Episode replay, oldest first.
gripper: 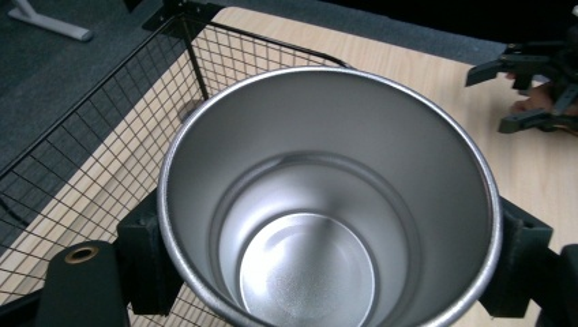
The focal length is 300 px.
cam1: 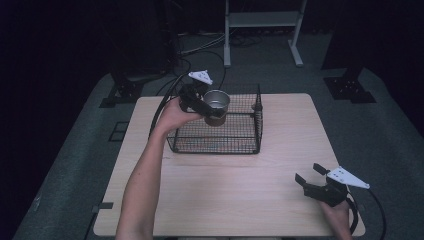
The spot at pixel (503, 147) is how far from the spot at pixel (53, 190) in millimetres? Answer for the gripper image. about 1322 millimetres
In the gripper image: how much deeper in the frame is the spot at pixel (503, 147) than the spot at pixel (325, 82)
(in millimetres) about 309 millimetres
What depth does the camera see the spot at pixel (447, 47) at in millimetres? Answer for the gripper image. about 1574 millimetres
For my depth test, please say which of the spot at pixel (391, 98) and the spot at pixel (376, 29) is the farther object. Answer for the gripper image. the spot at pixel (376, 29)
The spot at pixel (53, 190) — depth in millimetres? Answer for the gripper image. about 1059 millimetres
